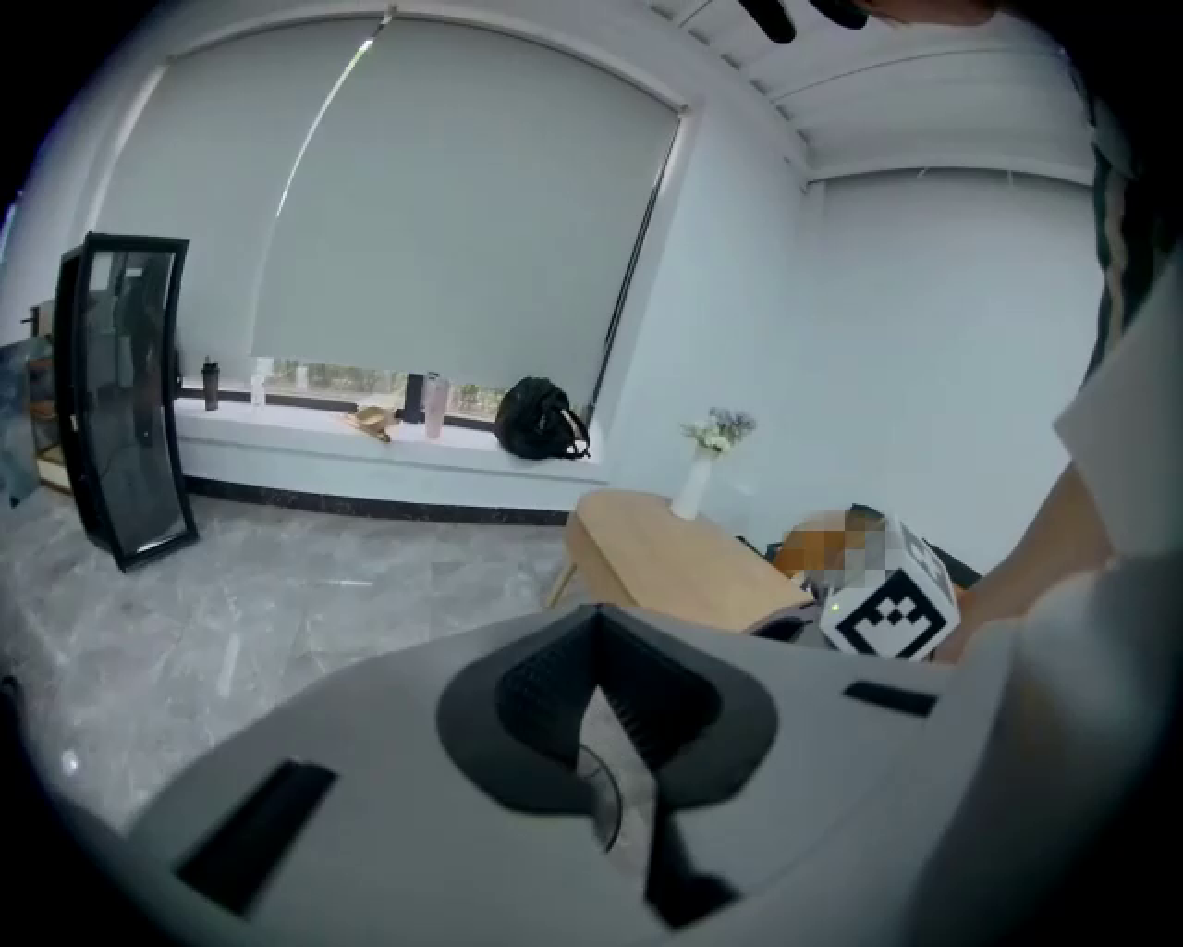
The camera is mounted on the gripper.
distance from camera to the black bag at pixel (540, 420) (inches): 43
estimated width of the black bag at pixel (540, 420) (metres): 0.37
